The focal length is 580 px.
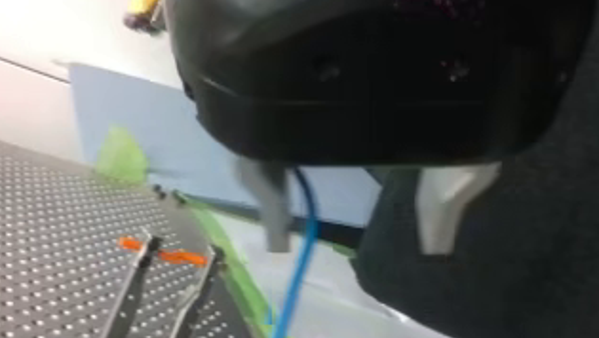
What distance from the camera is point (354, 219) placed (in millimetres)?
1062

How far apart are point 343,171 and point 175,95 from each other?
1.338 feet

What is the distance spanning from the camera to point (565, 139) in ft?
2.511

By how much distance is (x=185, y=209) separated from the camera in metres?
0.824

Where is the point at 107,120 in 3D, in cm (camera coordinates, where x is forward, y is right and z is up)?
(106.9, -34.8, 8.7)

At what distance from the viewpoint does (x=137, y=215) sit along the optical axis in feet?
2.338

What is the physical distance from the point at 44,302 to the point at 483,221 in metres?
0.589

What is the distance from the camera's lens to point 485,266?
2.649 feet

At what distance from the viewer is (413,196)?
89.5 centimetres

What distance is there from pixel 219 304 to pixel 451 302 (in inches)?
15.89

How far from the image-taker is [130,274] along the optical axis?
19.5 centimetres

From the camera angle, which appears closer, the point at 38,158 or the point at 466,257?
the point at 38,158

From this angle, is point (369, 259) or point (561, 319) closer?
point (561, 319)

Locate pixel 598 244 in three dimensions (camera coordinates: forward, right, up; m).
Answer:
(0.733, 0.385, -0.097)

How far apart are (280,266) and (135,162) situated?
29.1 centimetres

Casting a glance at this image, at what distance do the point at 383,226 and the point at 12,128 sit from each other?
767mm

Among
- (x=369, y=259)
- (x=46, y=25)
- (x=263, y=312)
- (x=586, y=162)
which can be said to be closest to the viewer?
(x=263, y=312)

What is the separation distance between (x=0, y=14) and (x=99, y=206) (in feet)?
2.240

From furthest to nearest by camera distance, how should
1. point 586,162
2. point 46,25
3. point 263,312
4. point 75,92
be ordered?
1. point 46,25
2. point 75,92
3. point 586,162
4. point 263,312

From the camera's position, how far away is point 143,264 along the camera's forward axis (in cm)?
19.5

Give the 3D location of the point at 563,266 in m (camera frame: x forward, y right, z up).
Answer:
(0.761, 0.354, -0.131)

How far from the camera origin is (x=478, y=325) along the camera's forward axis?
810 mm

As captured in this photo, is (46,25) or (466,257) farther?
(46,25)
